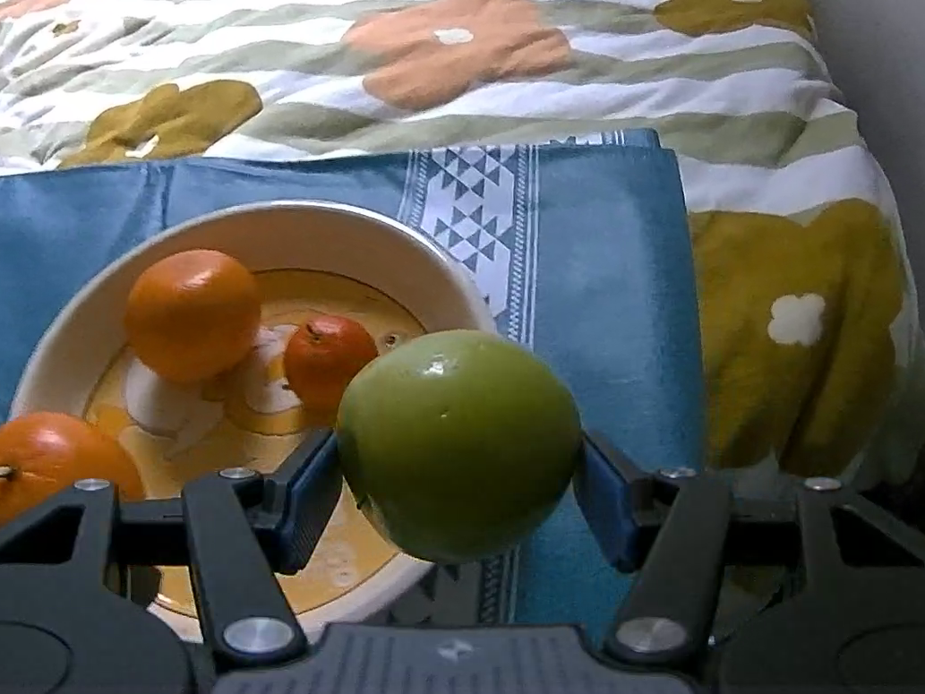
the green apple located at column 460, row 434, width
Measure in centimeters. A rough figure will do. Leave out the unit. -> 5
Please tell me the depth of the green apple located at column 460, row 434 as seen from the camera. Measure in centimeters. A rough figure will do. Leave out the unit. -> 12
